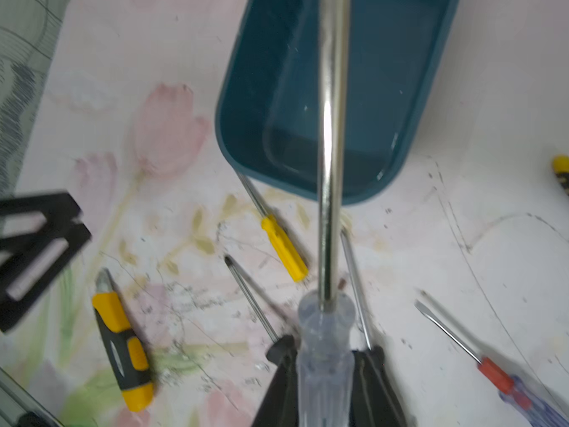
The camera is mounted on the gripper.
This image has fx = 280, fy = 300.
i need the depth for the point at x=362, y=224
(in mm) The point at x=362, y=224 sits 258 millimetres from the camera.
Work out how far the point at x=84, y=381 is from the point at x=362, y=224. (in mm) As the crow flies, the point at x=84, y=381 to the point at x=362, y=224 is 392 millimetres.
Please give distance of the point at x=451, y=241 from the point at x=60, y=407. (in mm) The direct distance between the point at x=451, y=241 and the point at x=60, y=407 works out to 505 millimetres.
